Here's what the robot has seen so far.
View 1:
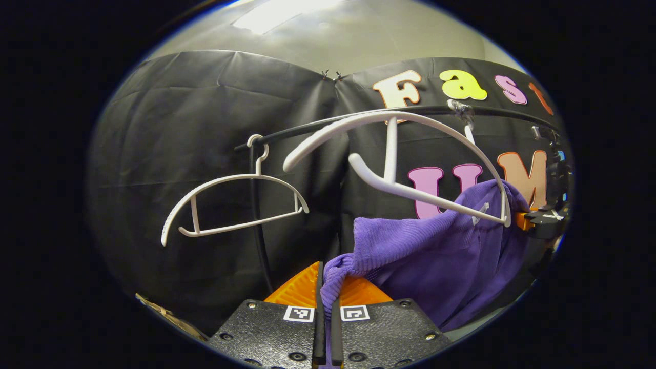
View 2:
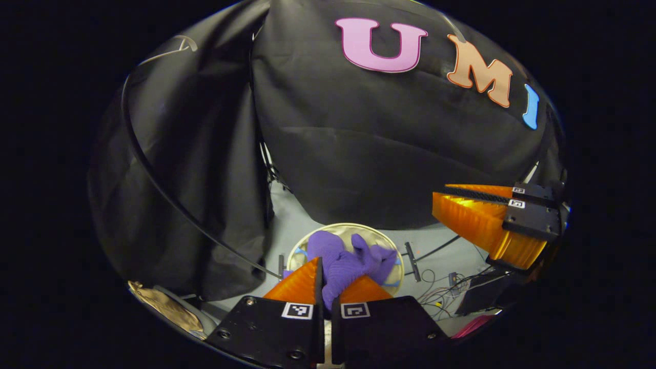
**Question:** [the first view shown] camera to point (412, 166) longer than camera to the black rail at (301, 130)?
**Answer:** Yes

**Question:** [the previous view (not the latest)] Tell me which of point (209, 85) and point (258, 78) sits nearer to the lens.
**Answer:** Point (209, 85)

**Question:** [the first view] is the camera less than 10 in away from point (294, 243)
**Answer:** No

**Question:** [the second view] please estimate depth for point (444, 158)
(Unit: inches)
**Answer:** 20.0 in

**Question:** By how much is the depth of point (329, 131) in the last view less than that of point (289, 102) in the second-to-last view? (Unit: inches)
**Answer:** 4.3 in

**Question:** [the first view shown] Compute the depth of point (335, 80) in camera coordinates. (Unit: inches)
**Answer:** 36.7 in

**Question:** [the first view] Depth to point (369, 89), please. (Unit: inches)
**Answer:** 29.9 in

